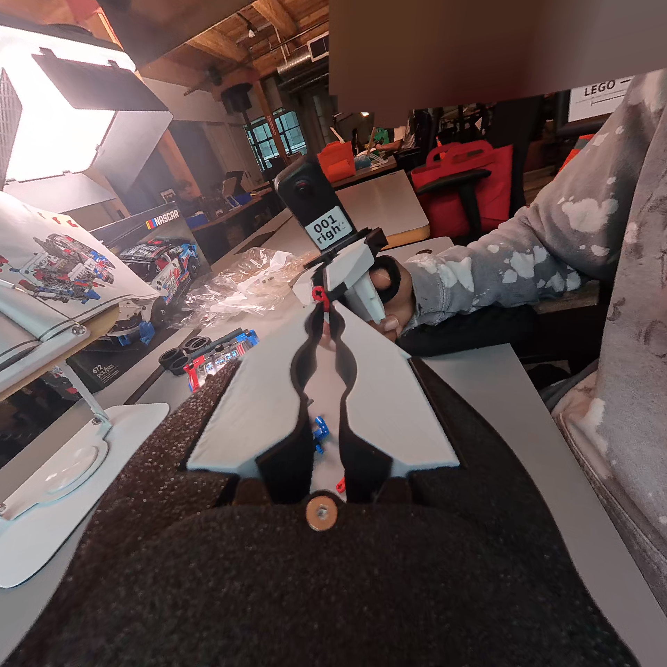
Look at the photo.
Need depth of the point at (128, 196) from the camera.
~65 cm
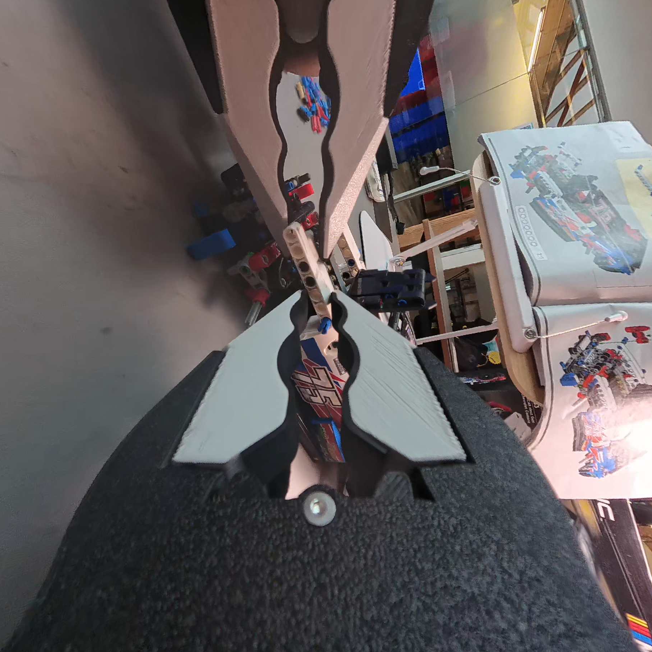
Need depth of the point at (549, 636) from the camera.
~4 cm
